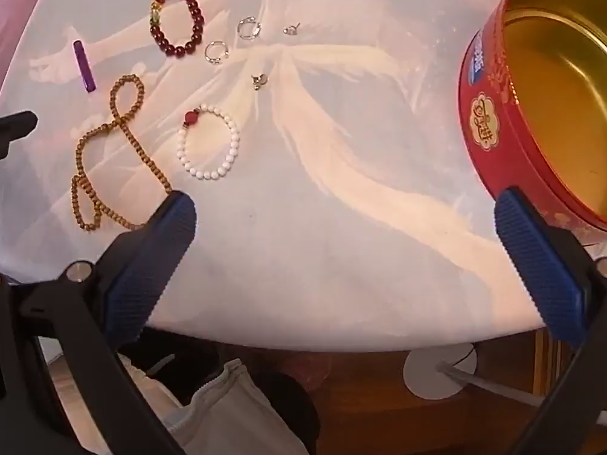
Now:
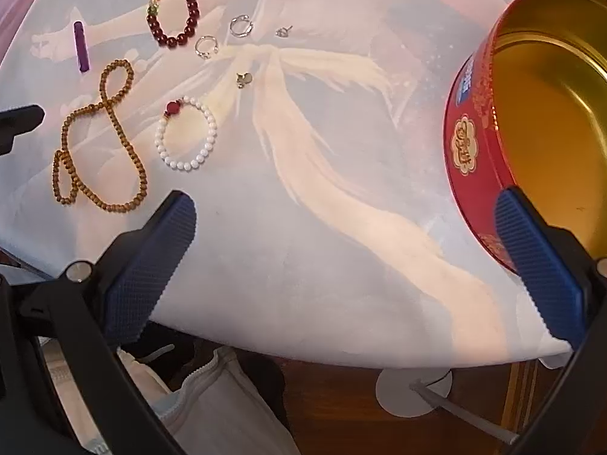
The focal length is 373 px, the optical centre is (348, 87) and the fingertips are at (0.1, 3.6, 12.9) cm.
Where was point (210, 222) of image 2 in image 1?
[243, 225]
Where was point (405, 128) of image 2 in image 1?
[422, 112]
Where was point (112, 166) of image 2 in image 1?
[134, 185]
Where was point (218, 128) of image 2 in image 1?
[240, 132]
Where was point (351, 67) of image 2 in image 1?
[362, 58]
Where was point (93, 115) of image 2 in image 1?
[107, 135]
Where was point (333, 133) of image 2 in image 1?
[353, 123]
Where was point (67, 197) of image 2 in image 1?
[91, 223]
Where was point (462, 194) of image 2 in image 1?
[485, 168]
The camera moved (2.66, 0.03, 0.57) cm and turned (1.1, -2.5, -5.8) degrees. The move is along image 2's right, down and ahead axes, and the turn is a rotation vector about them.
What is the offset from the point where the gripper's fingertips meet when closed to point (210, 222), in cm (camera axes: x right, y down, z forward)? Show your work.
Match in image 1: (243, 225)
Lens distortion: too large to triangulate
Depth by eye ≈ 24.9 cm
Right of the camera ≈ -10.2 cm
Down from the camera ≈ 10.0 cm
From the fingertips = (right, down, depth) − fingertips = (-10.2, 10.0, 24.9) − (0.1, 3.6, 12.9) = (-10.3, 6.4, 12.0) cm
Between the fingers? no
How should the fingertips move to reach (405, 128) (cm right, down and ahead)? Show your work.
Match in image 1: (422, 112)
Lens distortion: small
Without the rotation = (422, 112) rotated by (-1.1, 2.5, 5.8) degrees = (436, 128)
Disparity in x = 436 − 405 = 31 px
Pixels from centre = 436 − 348 = 88 px
Depth = (focal length × move right − pixels from centre × move ahead) / disparity = (373 × 2.66 − 88 × 0.57) / 31 = (992.18 − 50.16) / 31 = 942.02 / 31 = 30.4 cm
Right of the camera = (x − centre x) × depth / focal length = (405 − 348) × 30.4 / 373 = 4.6 cm
Down from the camera = (y − centre y) × depth / focal length = (128 − 87) × 30.4 / 373 = 3.3 cm
From the fingertips = (right, down, depth) − fingertips = (4.6, 3.3, 30.4) − (0.1, 3.6, 12.9) = (4.5, -0.3, 17.5) cm
Between the fingers? no
